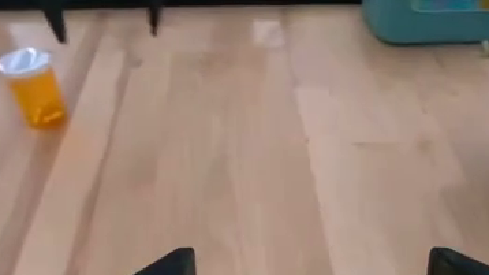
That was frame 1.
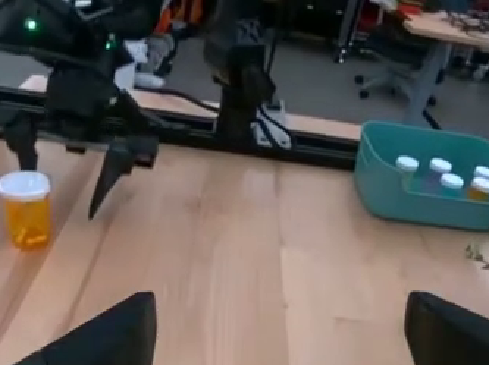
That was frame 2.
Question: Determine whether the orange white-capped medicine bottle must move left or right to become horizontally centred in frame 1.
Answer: right

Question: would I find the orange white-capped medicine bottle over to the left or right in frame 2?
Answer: left

